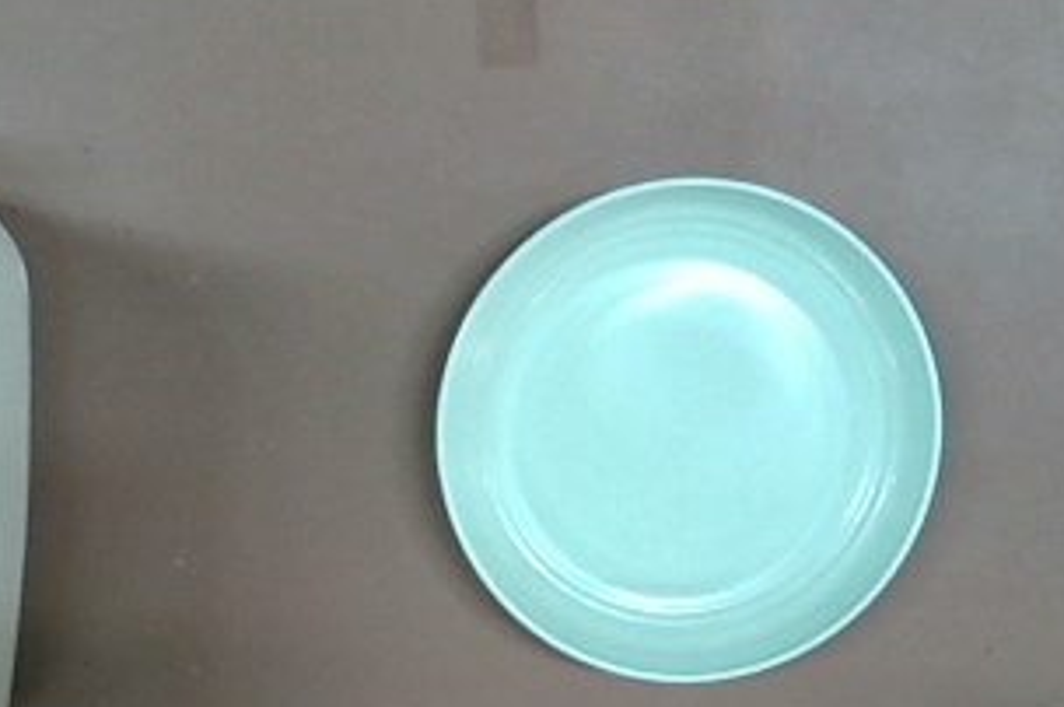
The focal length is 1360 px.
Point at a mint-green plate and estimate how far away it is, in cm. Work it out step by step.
Location: (684, 428)
Edges: (435, 432), (943, 432)
Apparent size = 943 - 435 = 508 px
Physical size ≈ 20.1 cm
Distance from the camera = focal length × physical size / apparent size = 1360 × 20.1 / 508 = 53.8 cm
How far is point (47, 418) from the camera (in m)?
0.54
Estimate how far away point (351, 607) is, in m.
0.56
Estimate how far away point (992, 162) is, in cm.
54.6
